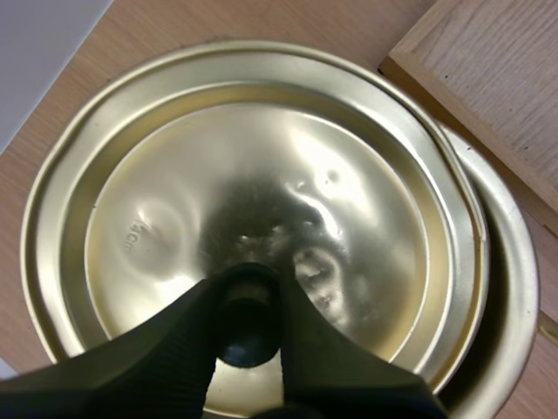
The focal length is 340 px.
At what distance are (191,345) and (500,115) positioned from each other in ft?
0.624

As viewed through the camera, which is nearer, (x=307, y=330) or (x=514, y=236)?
(x=307, y=330)

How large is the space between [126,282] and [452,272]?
0.129 m

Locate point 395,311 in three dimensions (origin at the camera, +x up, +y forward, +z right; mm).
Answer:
(-42, 134, 44)

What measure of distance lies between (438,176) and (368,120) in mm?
32

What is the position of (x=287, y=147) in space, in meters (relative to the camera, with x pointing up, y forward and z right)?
(0.021, 0.129, 0.002)

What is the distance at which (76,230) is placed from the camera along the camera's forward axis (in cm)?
13.5

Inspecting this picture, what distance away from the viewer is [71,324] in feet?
0.444

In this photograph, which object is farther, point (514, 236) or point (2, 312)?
point (2, 312)

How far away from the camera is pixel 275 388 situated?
0.140 metres

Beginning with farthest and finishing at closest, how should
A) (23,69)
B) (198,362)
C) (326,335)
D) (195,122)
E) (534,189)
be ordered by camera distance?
(23,69), (534,189), (195,122), (198,362), (326,335)

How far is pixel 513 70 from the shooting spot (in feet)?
0.591

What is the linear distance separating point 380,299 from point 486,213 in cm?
5.2

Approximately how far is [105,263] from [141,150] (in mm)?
49

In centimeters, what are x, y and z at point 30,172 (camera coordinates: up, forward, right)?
(2.2, 22.5, -16.9)

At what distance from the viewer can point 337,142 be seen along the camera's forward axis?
0.126m

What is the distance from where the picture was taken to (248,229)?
13.5 centimetres

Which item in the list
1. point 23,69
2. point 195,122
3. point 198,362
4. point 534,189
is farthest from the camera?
point 23,69

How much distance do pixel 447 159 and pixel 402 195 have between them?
0.78 inches

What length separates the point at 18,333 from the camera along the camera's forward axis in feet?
0.784

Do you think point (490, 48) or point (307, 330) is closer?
point (307, 330)

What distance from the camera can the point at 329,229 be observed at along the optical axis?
0.438ft

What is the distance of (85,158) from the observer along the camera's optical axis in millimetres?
130
